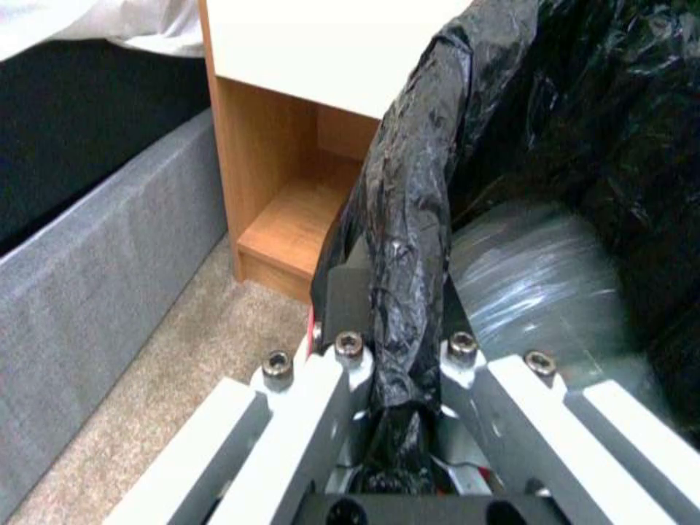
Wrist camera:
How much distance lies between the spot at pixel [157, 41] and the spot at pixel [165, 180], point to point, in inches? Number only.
5.7
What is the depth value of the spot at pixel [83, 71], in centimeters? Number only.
41.8
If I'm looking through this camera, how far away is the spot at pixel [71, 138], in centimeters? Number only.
42.6
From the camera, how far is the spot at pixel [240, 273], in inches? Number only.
25.5
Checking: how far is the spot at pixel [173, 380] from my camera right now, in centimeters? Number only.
52.2
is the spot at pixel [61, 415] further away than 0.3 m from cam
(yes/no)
yes
